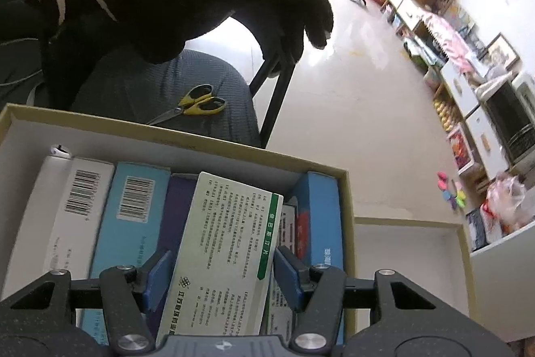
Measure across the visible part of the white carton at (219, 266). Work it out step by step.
True span ≈ 4.2 cm
Edges: (178, 256), (269, 279)
Span in the image = √((269 − 178)² + (279 − 256)²) = 94 px
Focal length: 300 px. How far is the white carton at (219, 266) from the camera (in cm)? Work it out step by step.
Depth = focal length × true span ÷ span in the image = 300 × 4.2 ÷ 94 = 13.4 cm
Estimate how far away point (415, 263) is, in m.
0.263
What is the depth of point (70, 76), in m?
0.606
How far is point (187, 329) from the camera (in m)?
0.119
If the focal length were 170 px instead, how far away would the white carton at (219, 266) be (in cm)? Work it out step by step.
Depth = focal length × true span ÷ span in the image = 170 × 4.2 ÷ 94 = 7.6 cm
